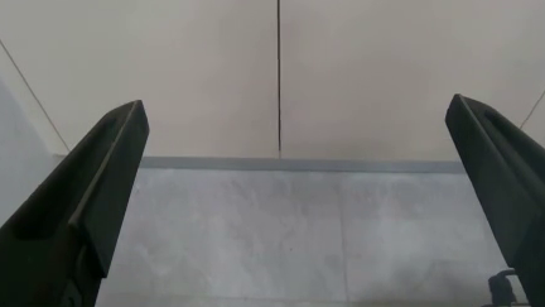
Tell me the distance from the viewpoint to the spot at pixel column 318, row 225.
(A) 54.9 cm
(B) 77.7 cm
B
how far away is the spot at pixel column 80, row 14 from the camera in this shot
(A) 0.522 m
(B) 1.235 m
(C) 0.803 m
A
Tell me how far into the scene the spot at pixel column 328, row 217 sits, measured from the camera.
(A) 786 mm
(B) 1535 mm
A
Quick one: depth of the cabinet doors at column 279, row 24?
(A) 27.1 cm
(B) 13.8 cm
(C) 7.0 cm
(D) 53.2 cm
D
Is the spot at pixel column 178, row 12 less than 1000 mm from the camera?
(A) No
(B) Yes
B
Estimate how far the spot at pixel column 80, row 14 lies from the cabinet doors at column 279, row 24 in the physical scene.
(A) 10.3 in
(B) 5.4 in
A
